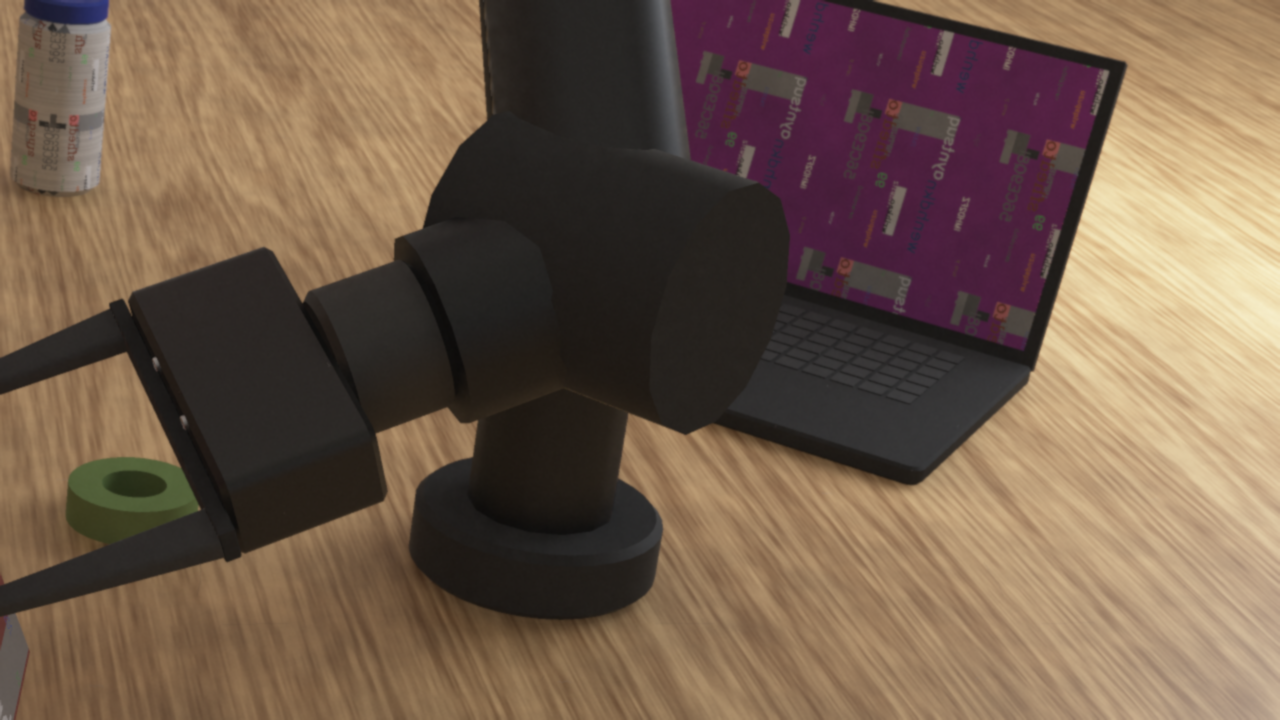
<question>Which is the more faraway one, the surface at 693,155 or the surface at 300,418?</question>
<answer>The surface at 693,155</answer>
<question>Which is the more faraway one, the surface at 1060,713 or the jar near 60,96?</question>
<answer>The jar near 60,96</answer>
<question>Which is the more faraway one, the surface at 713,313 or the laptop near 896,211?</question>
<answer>The laptop near 896,211</answer>
